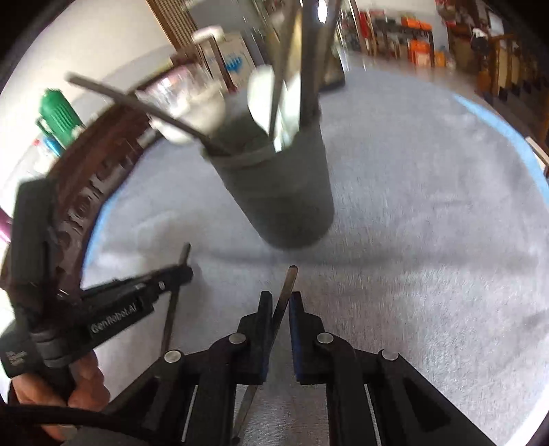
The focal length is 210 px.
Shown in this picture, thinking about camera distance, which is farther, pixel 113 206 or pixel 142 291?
pixel 113 206

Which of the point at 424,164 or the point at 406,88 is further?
the point at 406,88

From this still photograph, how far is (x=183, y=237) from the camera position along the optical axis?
0.752 feet

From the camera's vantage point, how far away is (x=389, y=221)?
0.16 metres

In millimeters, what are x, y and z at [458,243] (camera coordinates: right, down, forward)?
(156, 2, 132)

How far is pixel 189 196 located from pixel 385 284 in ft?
0.83

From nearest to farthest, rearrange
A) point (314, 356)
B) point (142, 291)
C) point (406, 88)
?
1. point (314, 356)
2. point (142, 291)
3. point (406, 88)

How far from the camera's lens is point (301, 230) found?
0.16m

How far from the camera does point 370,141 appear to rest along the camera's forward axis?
222mm

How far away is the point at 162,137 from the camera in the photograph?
482mm

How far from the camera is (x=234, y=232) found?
20.8 cm

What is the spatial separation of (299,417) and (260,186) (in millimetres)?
156

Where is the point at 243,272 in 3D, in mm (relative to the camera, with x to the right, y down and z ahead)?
(-30, 27, 181)

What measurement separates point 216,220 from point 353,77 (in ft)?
1.49

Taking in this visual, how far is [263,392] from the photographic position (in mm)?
124

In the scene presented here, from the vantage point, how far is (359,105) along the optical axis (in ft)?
0.91

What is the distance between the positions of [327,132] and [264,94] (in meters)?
0.17

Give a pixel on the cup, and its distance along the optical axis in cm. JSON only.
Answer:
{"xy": [285, 192], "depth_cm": 12.5}
